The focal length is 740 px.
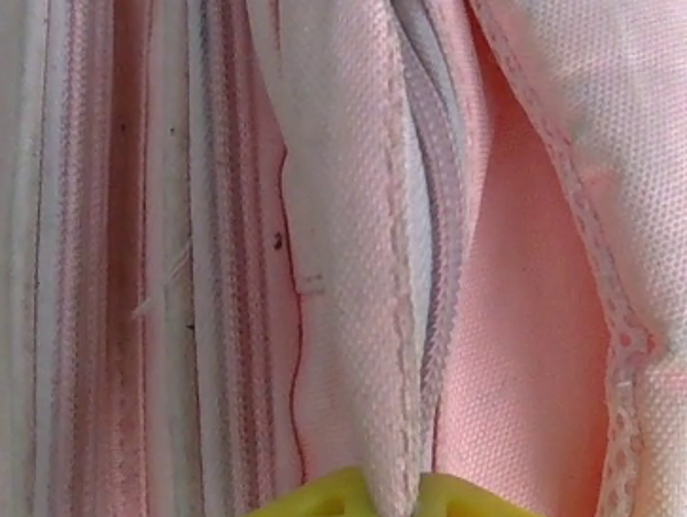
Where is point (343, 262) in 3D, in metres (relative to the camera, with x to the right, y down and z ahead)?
(0.000, 0.000, 0.087)

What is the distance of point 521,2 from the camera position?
0.318 feet

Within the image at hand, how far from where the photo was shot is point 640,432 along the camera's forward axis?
0.307 feet

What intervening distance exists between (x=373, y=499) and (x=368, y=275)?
25 millimetres

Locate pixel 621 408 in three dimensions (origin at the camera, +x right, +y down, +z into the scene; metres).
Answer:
(0.037, 0.020, 0.096)

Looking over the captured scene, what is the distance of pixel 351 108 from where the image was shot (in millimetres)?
87

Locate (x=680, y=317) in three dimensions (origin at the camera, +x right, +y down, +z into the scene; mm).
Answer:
(43, 8, 93)

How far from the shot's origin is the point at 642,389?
0.093 meters

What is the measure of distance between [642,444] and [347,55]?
0.061m

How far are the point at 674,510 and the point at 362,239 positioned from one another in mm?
53

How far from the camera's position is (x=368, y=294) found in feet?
0.282

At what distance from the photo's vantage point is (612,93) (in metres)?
0.095

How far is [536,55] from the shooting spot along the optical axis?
97mm

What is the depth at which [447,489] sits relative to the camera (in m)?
0.085

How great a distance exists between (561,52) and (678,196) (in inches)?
0.96

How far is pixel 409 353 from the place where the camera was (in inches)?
3.35
